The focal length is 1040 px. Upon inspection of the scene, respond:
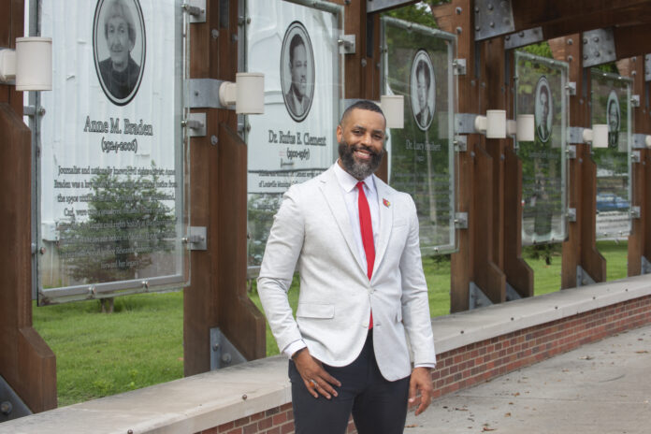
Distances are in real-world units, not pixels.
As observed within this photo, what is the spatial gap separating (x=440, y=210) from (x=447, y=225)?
0.69 feet

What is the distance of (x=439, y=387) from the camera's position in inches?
313

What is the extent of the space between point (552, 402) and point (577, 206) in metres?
5.22

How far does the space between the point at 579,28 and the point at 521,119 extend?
3.71 ft

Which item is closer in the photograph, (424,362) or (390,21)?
(424,362)

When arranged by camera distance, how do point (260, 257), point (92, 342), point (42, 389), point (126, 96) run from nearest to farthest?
1. point (42, 389)
2. point (126, 96)
3. point (260, 257)
4. point (92, 342)

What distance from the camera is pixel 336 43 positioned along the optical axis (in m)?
8.26

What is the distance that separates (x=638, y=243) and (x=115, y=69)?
1043cm

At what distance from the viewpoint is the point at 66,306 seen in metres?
13.5

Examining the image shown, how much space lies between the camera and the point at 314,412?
3521 mm

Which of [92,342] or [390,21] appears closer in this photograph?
[390,21]

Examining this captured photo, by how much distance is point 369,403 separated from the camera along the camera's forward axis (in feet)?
11.8

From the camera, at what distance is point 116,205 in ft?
19.8

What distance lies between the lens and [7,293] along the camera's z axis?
522cm

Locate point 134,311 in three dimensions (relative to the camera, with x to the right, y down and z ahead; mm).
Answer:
(-2475, 1216, 13406)

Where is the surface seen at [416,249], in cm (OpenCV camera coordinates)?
(34, 12, 381)

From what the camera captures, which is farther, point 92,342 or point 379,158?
point 92,342

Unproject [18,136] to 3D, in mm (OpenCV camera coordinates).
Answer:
(-1526, -402, 5145)

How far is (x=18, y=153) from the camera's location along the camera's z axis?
5156 mm

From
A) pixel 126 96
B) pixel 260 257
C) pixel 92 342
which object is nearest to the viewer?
pixel 126 96

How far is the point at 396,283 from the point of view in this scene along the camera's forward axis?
366 centimetres

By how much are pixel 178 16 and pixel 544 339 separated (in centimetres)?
513

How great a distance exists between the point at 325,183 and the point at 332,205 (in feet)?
0.32
